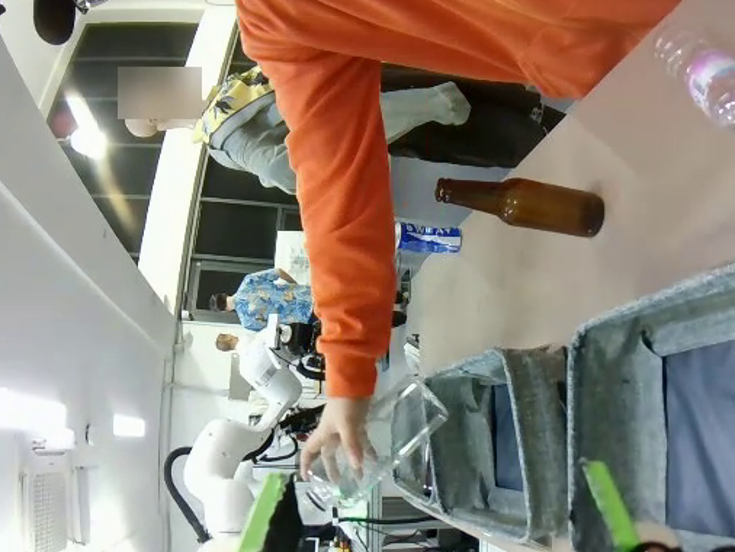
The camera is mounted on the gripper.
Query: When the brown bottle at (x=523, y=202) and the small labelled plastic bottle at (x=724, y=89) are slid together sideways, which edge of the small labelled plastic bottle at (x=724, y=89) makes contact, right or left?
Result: Left
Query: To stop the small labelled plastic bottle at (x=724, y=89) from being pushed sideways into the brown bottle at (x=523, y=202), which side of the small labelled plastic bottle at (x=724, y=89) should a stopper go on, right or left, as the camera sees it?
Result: Left
